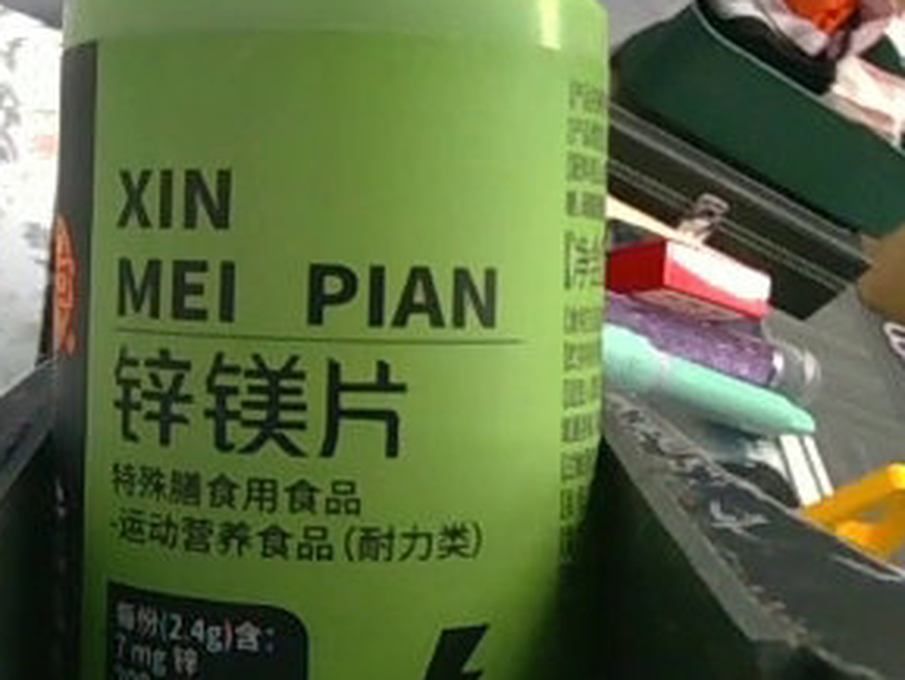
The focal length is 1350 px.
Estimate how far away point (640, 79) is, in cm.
99.5
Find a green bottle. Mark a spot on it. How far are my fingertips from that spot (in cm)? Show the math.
Where the fingertips would meet: at (321, 394), depth ≈ 14.9 cm
Green bottle: at (330, 108), depth ≈ 9.9 cm
Ahead = object depth - fingertip depth = 9.9 - 14.9 = -5.0 cm
Right of the fingertips ≈ 0.1 cm
Down from the fingertips ≈ -2.7 cm
Distance = √(ahead² + right² + down²) = √((-5.0)² + 0.1² + (-2.7)²) = 5.7 cm
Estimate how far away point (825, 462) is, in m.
0.996
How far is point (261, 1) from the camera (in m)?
0.099
